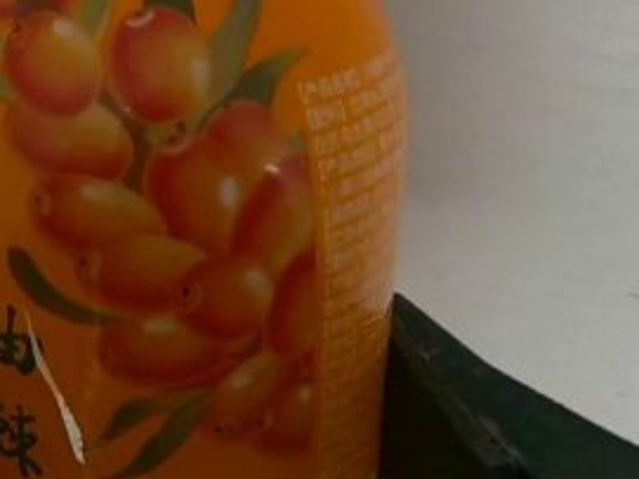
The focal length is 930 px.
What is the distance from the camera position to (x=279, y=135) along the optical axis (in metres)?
0.10

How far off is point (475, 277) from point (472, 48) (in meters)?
0.05

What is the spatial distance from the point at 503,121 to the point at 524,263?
0.103 ft

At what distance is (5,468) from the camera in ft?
0.25

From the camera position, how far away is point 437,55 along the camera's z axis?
15.9 cm

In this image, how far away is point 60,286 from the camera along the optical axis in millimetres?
97

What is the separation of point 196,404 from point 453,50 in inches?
3.28

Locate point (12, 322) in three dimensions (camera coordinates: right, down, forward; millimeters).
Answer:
(-34, 9, 101)

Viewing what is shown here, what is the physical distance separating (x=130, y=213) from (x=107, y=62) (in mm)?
16

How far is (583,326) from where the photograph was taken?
0.19 metres

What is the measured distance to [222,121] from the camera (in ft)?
0.31

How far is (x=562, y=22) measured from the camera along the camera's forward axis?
15.9cm

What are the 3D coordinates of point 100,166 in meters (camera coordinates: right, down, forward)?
(-0.023, -0.007, 0.093)

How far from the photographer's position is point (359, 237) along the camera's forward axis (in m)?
0.11

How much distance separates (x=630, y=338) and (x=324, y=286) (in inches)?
4.47

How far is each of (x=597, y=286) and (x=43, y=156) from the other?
0.422 ft

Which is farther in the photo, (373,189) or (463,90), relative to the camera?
(463,90)

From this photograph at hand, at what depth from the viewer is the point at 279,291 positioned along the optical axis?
3.99 inches

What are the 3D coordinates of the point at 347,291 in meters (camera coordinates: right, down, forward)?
(0.003, 0.006, 0.108)

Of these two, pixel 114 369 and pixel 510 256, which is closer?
pixel 114 369
